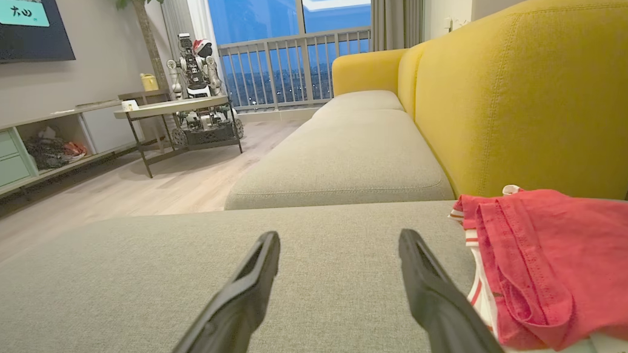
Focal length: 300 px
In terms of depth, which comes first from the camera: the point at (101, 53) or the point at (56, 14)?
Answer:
point at (56, 14)
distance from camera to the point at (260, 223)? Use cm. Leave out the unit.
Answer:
47.1
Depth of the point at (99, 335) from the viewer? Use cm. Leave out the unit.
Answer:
29.3
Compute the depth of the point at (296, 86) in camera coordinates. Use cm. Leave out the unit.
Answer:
388.6
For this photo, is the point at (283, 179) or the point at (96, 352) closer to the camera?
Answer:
point at (96, 352)
